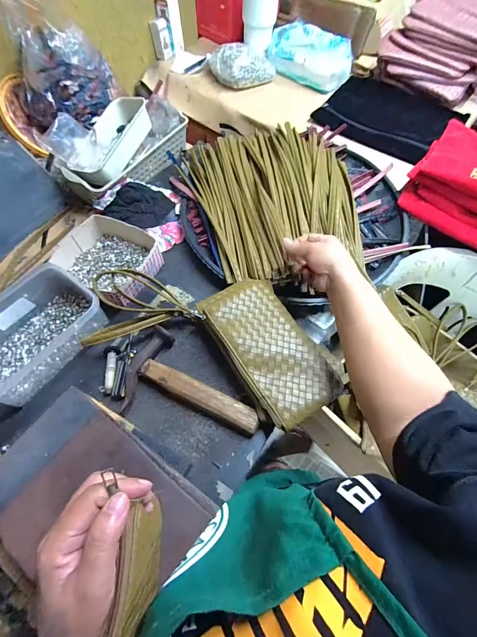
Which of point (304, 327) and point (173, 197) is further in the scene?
point (173, 197)

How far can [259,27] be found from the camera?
80.9 cm

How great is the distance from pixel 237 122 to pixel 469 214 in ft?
1.83

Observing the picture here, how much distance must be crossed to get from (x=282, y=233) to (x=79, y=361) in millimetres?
383

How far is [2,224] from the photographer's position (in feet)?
1.92

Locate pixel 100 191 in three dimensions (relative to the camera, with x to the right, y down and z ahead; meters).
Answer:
(-0.264, -0.242, 0.588)

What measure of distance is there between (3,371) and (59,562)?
37.4cm

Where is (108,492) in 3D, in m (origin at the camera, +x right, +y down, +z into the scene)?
(-0.089, 0.119, 0.210)

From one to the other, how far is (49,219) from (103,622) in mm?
670

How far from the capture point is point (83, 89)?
61.7 centimetres

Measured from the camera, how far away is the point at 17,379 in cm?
45.6

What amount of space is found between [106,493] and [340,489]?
162 millimetres

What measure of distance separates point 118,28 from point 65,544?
105.6cm

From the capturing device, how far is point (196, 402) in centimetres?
41.7

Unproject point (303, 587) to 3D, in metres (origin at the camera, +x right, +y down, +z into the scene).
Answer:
(0.037, 0.155, 0.176)

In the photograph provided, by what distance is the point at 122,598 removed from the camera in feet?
0.63

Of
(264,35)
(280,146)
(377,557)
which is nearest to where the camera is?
(377,557)

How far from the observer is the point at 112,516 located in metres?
0.20

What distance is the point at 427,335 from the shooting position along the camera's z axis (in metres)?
0.69

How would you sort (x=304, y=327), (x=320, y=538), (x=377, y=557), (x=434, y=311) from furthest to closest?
(x=434, y=311) > (x=304, y=327) > (x=320, y=538) > (x=377, y=557)

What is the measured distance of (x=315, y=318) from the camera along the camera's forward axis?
550 millimetres

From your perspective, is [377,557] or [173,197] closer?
[377,557]

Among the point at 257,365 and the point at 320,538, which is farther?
the point at 257,365
